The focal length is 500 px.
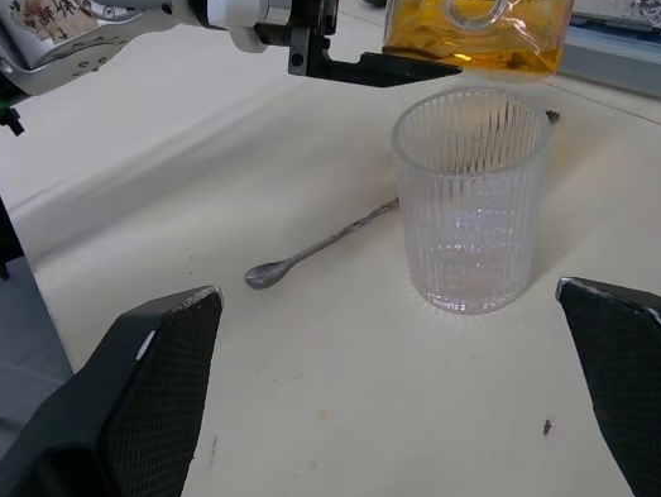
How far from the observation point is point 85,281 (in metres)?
0.329

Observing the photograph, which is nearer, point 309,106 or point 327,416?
point 327,416

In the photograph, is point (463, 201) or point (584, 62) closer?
point (463, 201)

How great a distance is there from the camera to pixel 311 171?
1.213 feet

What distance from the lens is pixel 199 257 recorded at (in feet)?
1.068

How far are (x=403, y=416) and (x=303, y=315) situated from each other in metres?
0.082

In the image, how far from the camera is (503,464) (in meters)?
0.203

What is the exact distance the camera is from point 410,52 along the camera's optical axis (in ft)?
0.809

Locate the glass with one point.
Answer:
[469, 199]

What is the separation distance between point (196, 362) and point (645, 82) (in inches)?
15.11

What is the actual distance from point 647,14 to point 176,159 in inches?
14.47

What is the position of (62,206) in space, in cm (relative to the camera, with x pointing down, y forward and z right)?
(-3.3, 39.5, -21.1)

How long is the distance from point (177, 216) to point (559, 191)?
0.853 ft

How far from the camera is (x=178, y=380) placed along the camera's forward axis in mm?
78

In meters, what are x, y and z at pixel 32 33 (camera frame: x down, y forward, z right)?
(-0.112, 0.263, -0.155)

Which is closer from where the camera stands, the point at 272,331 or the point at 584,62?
the point at 272,331

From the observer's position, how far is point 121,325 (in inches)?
2.95

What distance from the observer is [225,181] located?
38.1 centimetres
